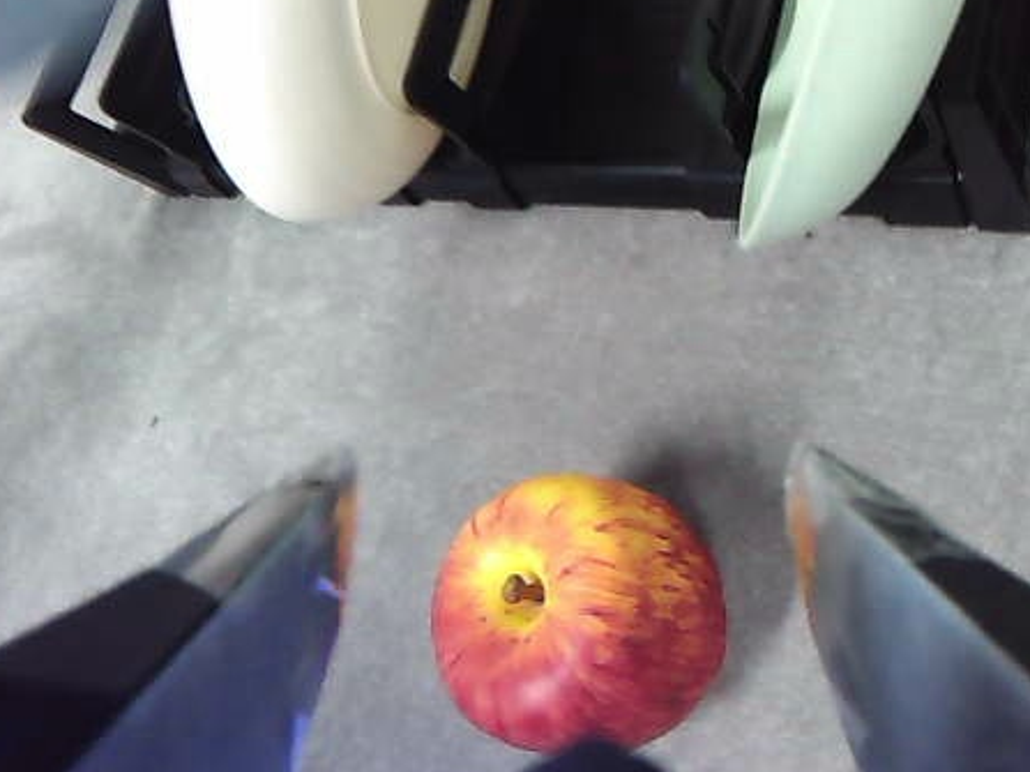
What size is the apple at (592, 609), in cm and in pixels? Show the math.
Actual size ≈ 7.7 cm
Opposite edges: (431, 622), (725, 599)
Apparent size = √((725 − 431)² + (622 − 599)²) = 295 px
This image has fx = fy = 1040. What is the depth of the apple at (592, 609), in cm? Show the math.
Distance from the camera = focal length × actual size / apparent size = 1040 × 7.7 / 295 = 27.1 cm
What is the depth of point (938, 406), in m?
0.283
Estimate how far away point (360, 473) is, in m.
0.380
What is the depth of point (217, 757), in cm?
9.3
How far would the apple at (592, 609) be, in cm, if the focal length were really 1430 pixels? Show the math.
Distance from the camera = focal length × actual size / apparent size = 1430 × 7.7 / 295 = 37.3 cm
